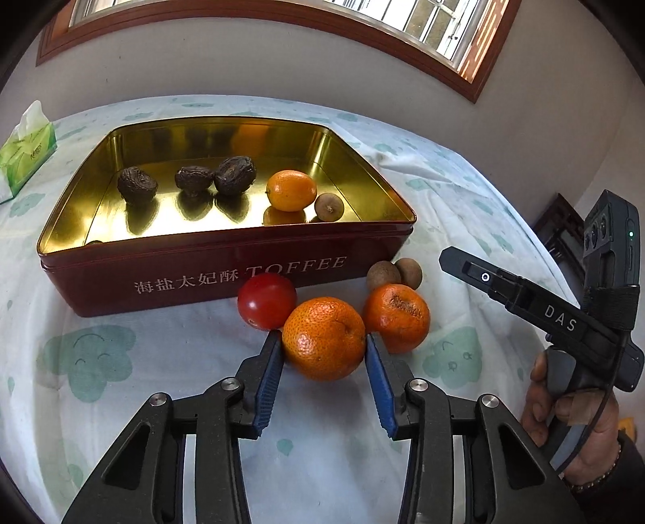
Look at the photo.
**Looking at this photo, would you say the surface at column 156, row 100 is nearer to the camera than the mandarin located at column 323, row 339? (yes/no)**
no

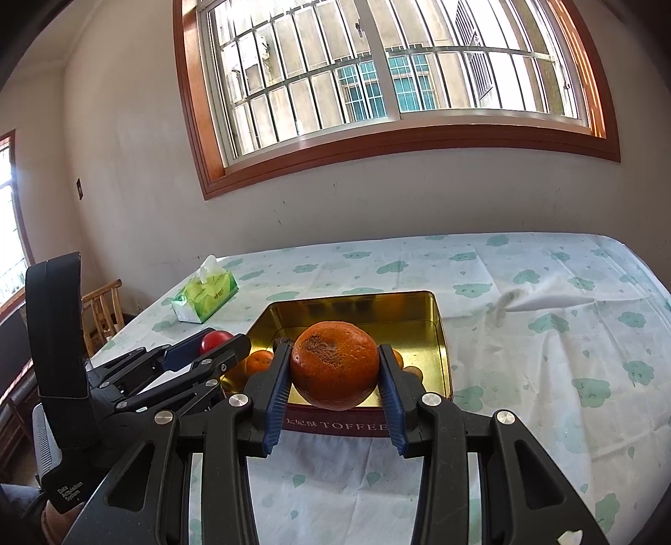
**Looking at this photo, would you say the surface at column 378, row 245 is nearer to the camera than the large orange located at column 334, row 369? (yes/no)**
no

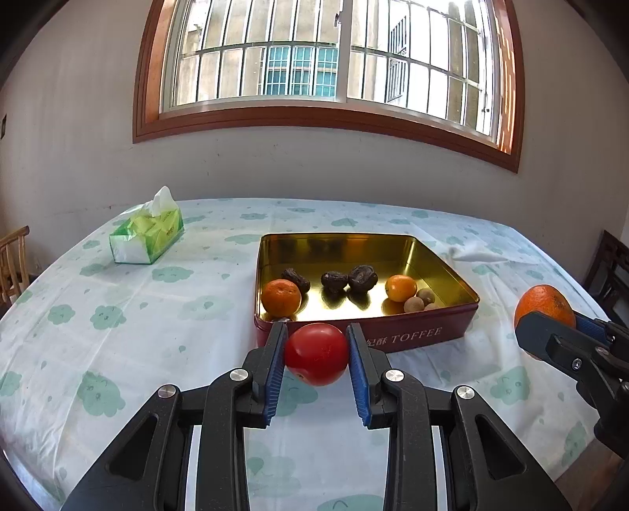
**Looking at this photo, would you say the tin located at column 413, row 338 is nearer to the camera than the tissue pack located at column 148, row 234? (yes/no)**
yes

